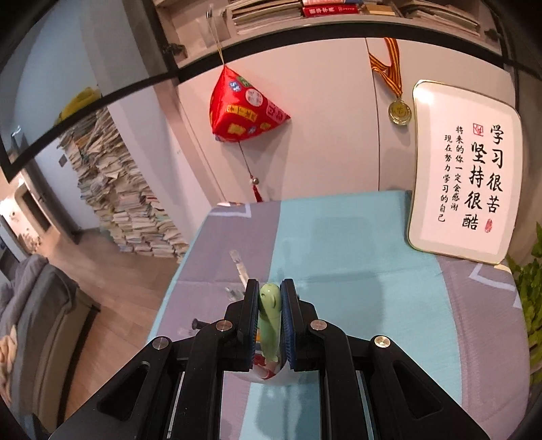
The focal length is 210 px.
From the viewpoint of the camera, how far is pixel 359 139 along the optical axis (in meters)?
0.477

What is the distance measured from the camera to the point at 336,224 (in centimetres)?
33.3

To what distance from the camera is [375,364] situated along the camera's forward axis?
2.14 inches

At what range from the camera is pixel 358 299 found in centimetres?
23.4

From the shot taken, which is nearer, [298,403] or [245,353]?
[245,353]

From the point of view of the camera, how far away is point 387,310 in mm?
211

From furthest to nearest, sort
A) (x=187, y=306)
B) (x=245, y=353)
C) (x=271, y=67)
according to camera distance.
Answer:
(x=271, y=67), (x=187, y=306), (x=245, y=353)

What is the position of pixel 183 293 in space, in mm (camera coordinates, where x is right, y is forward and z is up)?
(-141, 313, -102)

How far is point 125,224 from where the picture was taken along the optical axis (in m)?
1.110

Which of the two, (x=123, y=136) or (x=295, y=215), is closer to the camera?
(x=295, y=215)

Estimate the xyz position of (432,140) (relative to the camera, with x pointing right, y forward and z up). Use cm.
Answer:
(21.1, 18.9, 11.7)

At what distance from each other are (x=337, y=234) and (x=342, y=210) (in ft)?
0.192

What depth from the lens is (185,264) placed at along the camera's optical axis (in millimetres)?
360

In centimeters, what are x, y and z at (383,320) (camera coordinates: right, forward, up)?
(13.5, 20.3, -10.6)

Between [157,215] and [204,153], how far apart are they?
516mm

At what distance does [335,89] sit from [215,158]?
409 millimetres

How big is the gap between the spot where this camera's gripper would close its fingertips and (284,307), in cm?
3.1

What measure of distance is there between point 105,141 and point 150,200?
0.372m

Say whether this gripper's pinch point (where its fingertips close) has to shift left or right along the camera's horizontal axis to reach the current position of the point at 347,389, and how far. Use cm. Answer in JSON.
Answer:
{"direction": "right", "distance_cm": 2.2}

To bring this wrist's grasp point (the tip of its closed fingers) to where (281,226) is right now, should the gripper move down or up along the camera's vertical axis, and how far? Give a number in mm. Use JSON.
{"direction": "up", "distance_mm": 44}

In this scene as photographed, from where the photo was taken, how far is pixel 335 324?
0.221 metres

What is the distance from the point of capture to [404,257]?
250 millimetres

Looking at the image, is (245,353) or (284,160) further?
(284,160)

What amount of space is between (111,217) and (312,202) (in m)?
1.351

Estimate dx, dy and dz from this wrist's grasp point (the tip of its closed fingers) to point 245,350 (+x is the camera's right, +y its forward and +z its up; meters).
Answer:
(-0.010, -0.060, -0.009)

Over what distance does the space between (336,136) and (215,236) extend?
1.284 ft

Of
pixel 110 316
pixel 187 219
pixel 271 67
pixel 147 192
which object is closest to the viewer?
pixel 271 67
